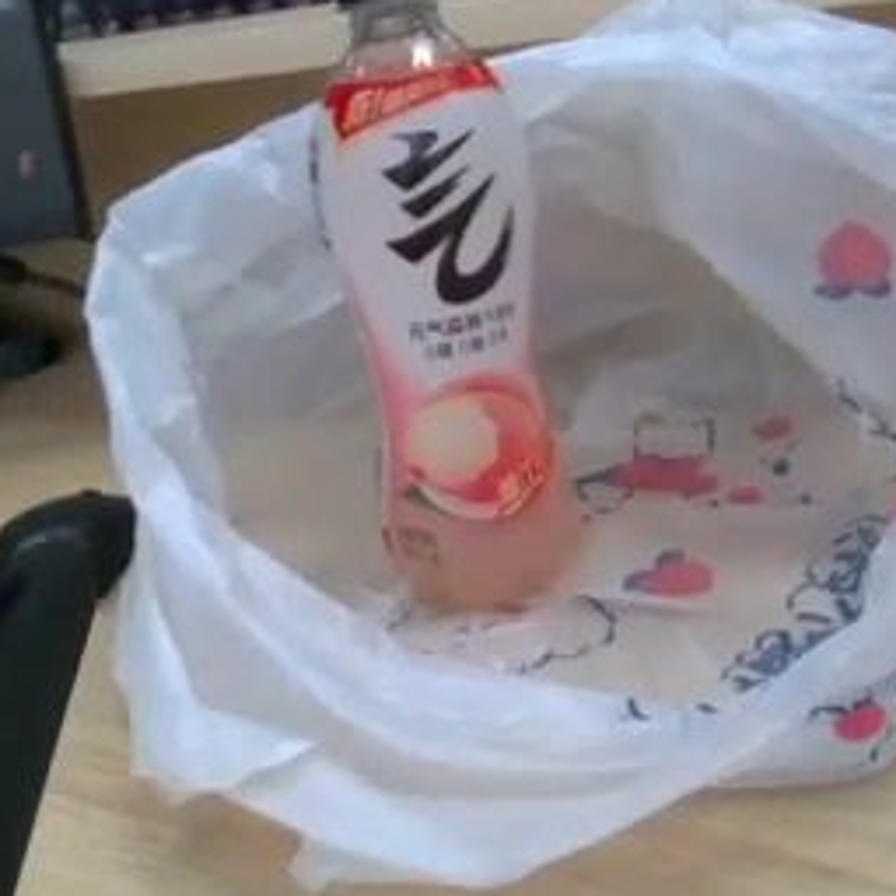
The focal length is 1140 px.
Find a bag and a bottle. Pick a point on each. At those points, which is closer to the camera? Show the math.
Bag: pixel (747, 715), depth ≈ 27.9 cm
Bottle: pixel (439, 316), depth ≈ 33.9 cm
Comparison: 27.9 < 33.9
Closer: bag
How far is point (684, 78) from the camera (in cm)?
35.5
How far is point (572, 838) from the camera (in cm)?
25.1
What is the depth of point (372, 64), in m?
0.32
